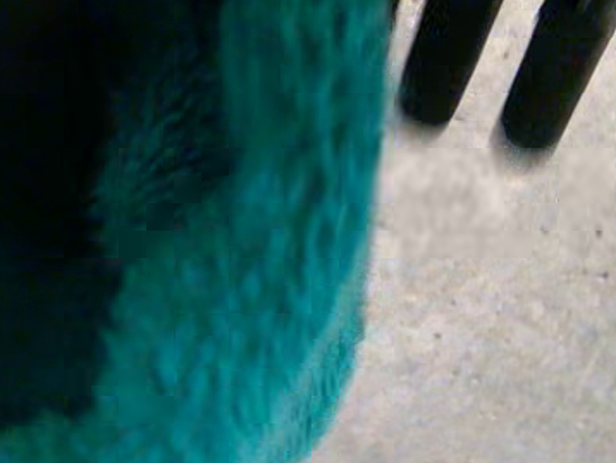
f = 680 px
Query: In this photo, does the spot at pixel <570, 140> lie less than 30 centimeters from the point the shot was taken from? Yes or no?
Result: no
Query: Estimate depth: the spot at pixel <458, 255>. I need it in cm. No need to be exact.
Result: about 55 centimeters
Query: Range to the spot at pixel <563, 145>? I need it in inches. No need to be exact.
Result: about 21 inches
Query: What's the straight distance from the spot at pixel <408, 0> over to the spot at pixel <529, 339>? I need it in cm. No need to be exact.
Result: about 30 centimeters
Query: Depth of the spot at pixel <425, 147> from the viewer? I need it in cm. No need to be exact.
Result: about 51 centimeters
